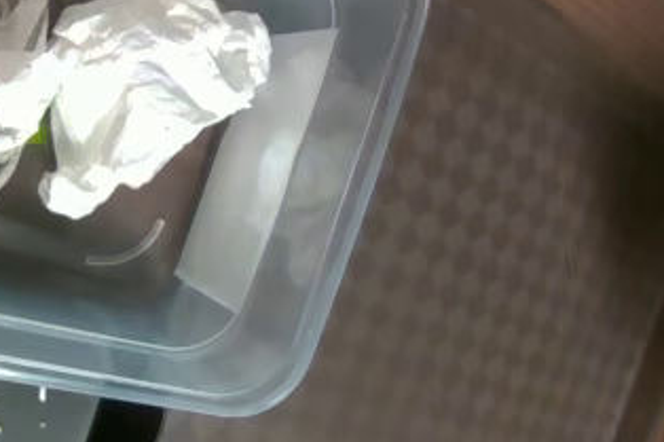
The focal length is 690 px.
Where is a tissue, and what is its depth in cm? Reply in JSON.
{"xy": [161, 56], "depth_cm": 18.4}
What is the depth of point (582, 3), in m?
0.335
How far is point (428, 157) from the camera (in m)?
0.305
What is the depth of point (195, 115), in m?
0.188
